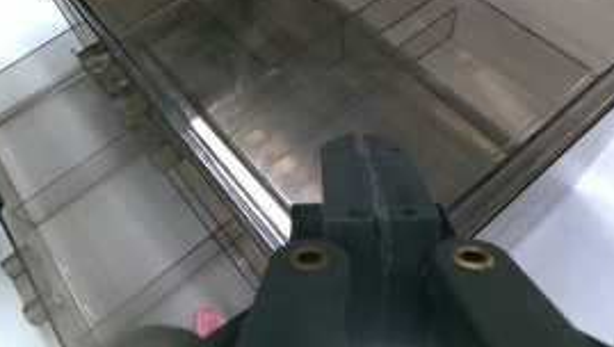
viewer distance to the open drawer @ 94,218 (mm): 238
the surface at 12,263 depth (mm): 211
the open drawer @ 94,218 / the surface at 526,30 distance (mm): 205
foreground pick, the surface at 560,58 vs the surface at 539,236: surface at 560,58
